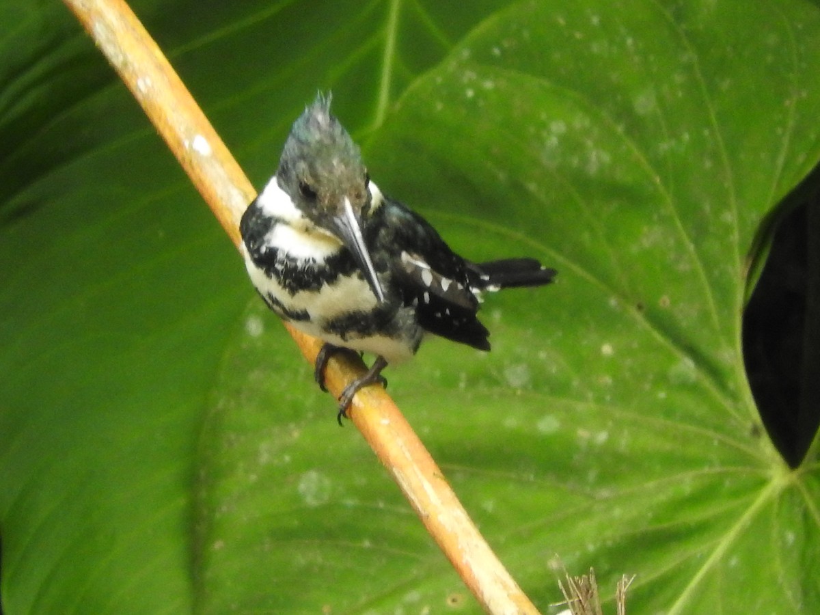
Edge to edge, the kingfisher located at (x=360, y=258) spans 0.06 m.
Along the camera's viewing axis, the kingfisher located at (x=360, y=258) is 0.49 m out.
